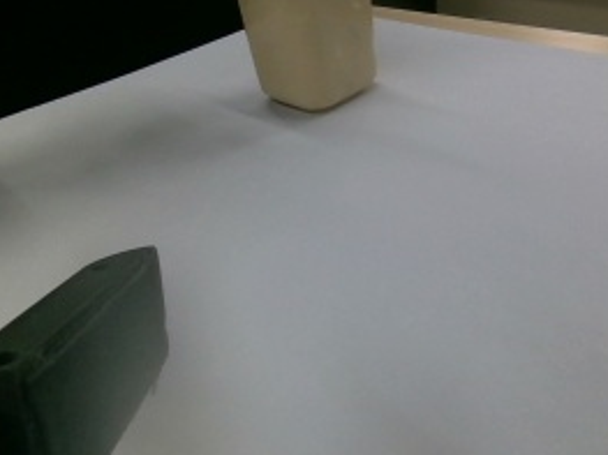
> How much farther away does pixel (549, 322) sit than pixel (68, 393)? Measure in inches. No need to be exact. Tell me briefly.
From the camera, pixel (549, 322) is more distant than pixel (68, 393) by 5 inches.
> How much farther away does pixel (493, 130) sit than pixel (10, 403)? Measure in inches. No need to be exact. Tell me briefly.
From the camera, pixel (493, 130) is more distant than pixel (10, 403) by 11 inches.
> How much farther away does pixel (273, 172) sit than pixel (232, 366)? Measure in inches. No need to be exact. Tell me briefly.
From the camera, pixel (273, 172) is more distant than pixel (232, 366) by 5 inches.
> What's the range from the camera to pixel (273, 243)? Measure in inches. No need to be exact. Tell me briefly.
Pixel (273, 243) is at a depth of 11 inches.
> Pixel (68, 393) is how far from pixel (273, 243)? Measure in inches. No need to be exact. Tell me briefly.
The distance from pixel (273, 243) to pixel (68, 393) is 9 inches.
